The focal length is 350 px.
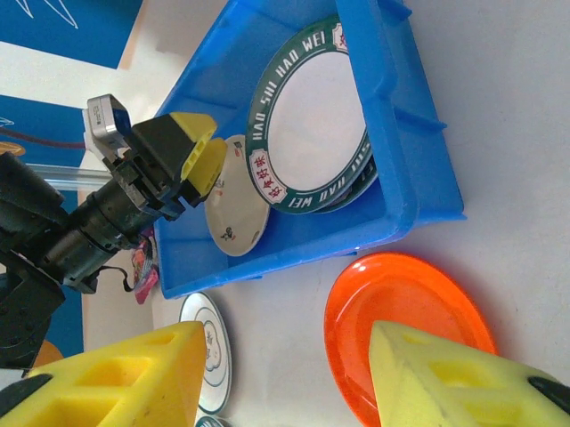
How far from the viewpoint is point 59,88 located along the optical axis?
54.3 cm

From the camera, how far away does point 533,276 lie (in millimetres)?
207

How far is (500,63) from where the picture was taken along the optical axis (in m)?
0.223

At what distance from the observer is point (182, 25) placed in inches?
18.41

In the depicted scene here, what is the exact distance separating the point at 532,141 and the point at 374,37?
0.379 feet

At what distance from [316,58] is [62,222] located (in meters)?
0.272

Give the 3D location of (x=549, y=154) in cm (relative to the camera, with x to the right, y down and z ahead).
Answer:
(15.5, -3.5, 20.2)

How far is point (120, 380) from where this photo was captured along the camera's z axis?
73 mm

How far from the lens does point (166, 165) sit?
0.289m

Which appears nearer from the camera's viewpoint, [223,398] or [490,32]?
[490,32]

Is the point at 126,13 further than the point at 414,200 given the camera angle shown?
Yes

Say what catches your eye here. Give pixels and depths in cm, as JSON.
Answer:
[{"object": "small cream plate", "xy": [236, 208], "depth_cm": 46.1}]

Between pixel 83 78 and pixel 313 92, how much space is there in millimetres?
399

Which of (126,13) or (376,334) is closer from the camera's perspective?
(376,334)

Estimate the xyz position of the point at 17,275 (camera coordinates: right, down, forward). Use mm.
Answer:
(-214, 50, 278)

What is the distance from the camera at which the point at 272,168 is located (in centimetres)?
37.0

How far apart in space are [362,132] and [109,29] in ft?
1.251

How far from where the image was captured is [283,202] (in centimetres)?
34.6
